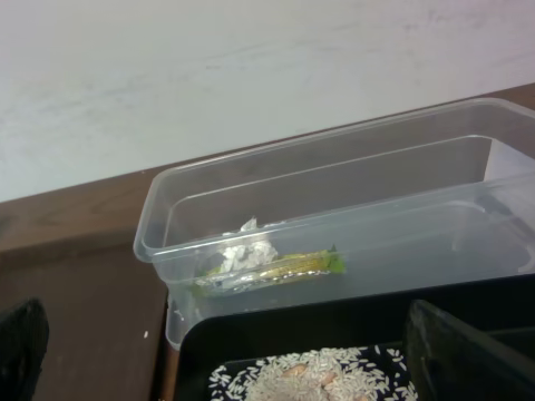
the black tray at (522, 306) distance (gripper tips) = 24.6 centimeters
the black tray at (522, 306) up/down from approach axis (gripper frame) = 9.1 centimeters down
